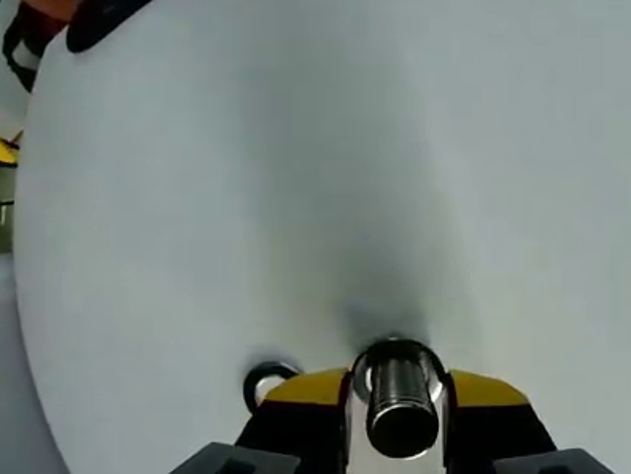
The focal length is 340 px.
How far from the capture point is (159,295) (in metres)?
0.170

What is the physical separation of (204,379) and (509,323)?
0.152 m

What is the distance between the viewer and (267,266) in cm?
15.8

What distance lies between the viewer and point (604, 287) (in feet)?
0.392

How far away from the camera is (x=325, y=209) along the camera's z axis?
0.156 m

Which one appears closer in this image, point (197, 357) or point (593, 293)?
point (593, 293)

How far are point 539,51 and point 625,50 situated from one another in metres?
0.081

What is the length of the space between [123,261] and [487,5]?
0.885 feet

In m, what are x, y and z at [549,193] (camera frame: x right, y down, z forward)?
(0.111, -0.021, 0.133)

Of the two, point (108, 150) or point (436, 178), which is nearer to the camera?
point (436, 178)

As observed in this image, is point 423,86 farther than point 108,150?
No

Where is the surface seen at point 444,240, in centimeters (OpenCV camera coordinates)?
(5.7, 0.2, 14.2)

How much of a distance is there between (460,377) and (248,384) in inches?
4.03

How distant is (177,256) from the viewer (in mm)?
170

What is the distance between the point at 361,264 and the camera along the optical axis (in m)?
0.148

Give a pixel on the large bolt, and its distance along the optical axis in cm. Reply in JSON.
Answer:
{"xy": [401, 400], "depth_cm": 7.7}

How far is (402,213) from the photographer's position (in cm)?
14.7

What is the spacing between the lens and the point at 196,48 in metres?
0.191
